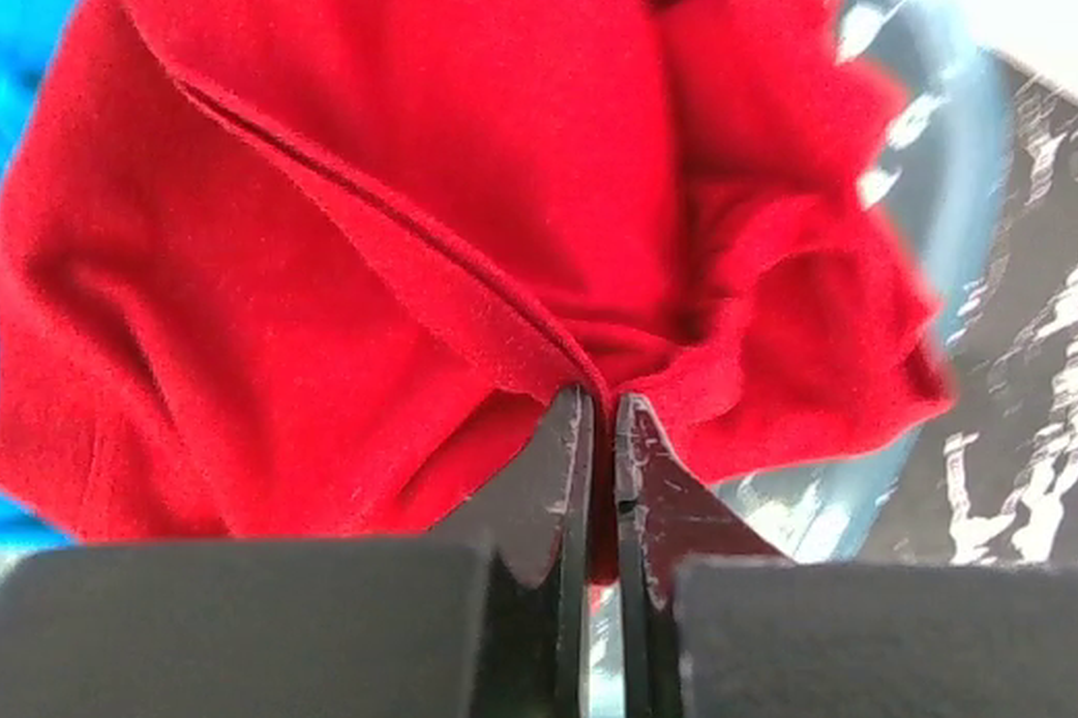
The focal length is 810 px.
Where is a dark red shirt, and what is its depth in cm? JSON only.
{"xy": [390, 199], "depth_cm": 15.2}
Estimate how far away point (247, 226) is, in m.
0.173
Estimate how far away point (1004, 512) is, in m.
0.357
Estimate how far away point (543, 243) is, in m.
0.173
